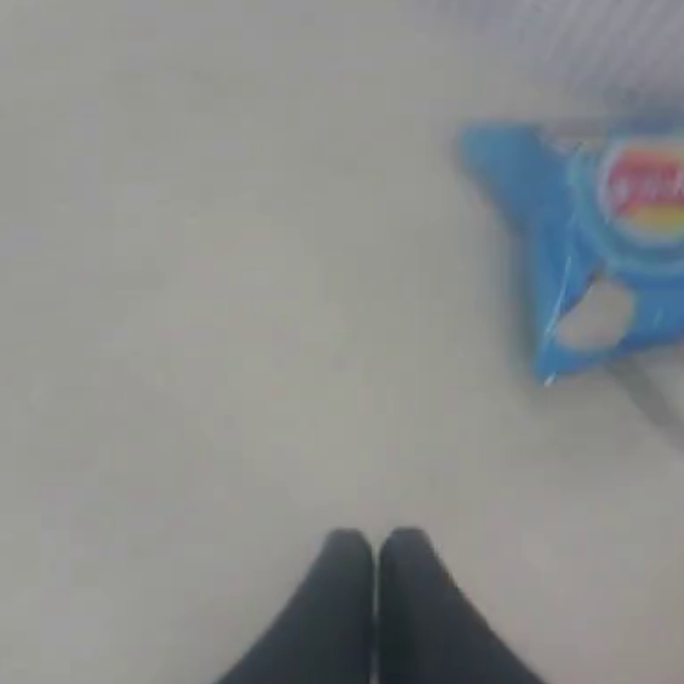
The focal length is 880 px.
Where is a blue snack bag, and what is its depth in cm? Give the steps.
Position in the image: (634, 266)
Endpoints: (612, 127), (683, 338)
Span in the image = sqrt((683 - 612)^2 + (338 - 127)^2) = 223 px
True span ≈ 8.4 cm
Distance = focal length * true span / span in the image = 880 * 8.4 / 223 = 33.1 cm
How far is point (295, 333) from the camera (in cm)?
34.2
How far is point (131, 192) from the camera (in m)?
0.35
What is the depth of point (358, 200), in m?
0.37
